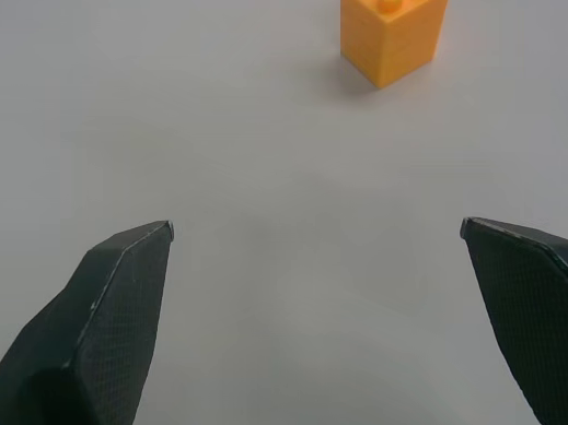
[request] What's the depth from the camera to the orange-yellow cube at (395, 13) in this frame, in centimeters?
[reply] 15.3cm
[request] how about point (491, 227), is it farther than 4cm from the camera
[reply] yep
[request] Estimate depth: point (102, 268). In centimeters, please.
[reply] 6.7cm
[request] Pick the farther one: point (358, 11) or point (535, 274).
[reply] point (358, 11)
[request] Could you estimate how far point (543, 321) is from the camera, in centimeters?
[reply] 7.3cm
